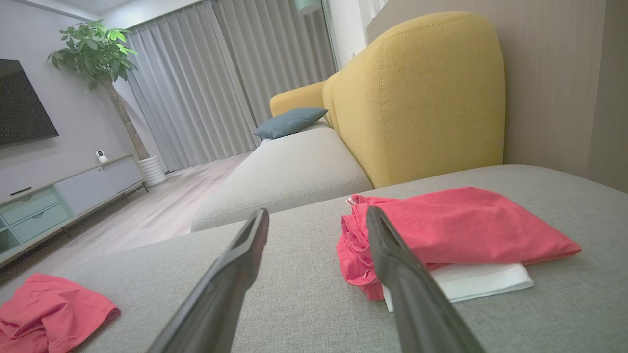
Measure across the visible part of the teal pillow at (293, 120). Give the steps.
True size ≈ 53.5 cm
Edge pixels: (258, 135), (323, 108)
Size in pixels = sqrt((323 - 258)^2 + (135 - 108)^2) = 70 px
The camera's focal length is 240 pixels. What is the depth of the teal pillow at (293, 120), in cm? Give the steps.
Depth = focal length * true size / size in pixels = 240 * 53.5 / 70 = 183.4 cm
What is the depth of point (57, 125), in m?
2.317
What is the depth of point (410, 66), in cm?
50.1
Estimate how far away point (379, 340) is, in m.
0.200
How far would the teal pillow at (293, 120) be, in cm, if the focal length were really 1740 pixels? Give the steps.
Depth = focal length * true size / size in pixels = 1740 * 53.5 / 70 = 1329.9 cm
